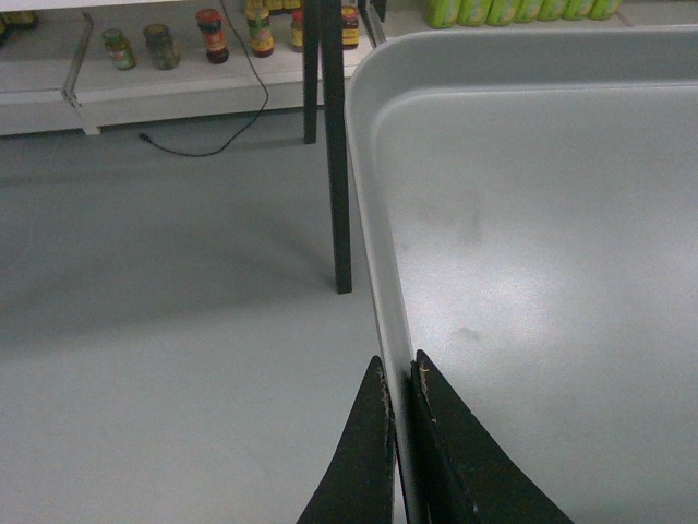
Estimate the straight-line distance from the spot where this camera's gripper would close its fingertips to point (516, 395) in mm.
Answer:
29

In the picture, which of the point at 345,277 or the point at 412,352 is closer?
the point at 412,352

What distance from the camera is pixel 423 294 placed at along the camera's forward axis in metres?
0.112

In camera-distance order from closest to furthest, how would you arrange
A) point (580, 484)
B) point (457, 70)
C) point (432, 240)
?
1. point (580, 484)
2. point (432, 240)
3. point (457, 70)

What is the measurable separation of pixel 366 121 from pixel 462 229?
0.045m

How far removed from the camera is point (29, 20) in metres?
1.405

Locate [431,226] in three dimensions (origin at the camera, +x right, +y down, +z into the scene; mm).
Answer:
(21, -12, 121)

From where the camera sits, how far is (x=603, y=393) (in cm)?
10.2

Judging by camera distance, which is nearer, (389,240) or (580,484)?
(580,484)

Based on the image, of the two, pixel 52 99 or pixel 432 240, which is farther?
pixel 52 99

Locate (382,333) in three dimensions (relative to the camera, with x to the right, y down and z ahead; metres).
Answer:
(0.006, 0.014, 0.099)

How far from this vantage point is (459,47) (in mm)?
135

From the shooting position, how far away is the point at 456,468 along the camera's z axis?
67mm

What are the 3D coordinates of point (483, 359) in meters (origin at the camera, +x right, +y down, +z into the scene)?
(0.031, 0.021, 0.104)

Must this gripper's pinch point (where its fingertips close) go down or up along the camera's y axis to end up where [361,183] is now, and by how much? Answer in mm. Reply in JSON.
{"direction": "up", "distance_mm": 49}

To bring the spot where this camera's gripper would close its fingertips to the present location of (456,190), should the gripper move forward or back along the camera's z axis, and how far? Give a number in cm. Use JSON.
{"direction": "forward", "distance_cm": 2.8}

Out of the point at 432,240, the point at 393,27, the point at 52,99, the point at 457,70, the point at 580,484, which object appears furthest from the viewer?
the point at 393,27

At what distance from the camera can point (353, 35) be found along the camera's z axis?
1357 millimetres

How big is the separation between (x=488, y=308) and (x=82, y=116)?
61.83 inches

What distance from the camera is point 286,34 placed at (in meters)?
1.442

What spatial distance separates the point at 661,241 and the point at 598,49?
0.226 ft

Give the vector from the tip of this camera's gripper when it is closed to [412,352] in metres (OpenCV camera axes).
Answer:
(0.005, -0.003, 0.006)

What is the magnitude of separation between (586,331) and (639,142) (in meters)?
0.078

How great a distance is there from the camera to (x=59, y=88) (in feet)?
4.110

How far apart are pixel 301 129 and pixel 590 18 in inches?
44.12

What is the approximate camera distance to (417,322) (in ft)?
0.358
